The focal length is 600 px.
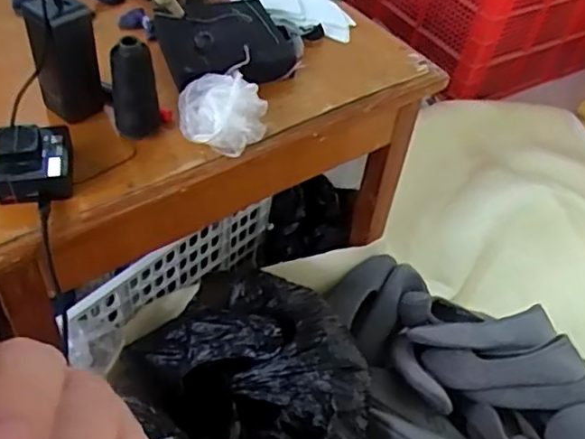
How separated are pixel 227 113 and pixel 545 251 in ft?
3.001

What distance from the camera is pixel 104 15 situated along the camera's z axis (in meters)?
0.861

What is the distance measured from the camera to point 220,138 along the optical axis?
2.117 feet

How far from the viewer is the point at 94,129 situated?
0.667 m

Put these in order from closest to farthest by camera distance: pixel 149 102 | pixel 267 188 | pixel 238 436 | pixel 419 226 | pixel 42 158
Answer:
1. pixel 42 158
2. pixel 149 102
3. pixel 267 188
4. pixel 238 436
5. pixel 419 226

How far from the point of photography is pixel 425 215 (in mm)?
1365

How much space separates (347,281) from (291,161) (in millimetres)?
366

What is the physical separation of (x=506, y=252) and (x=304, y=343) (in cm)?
64.4

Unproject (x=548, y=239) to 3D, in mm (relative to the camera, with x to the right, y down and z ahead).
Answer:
(546, 43, 1298)

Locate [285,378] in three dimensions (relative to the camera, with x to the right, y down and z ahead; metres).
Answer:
(-0.010, 0.226, 0.860)

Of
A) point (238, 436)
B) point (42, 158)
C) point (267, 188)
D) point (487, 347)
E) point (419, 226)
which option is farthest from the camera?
point (419, 226)

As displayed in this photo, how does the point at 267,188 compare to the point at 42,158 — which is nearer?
the point at 42,158

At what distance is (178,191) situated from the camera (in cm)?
63.1

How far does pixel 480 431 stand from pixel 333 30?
2.070 feet

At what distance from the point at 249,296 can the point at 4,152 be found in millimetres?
438

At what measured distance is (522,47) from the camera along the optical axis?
1615 mm

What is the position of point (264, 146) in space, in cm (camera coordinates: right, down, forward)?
(-3.2, -8.3, 67.6)

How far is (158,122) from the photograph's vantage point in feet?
2.253

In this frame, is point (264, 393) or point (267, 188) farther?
point (264, 393)

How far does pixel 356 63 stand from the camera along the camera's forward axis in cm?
78.1

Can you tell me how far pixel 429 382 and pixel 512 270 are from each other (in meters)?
0.497

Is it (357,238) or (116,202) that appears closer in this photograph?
(116,202)

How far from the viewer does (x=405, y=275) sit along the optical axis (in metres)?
1.066
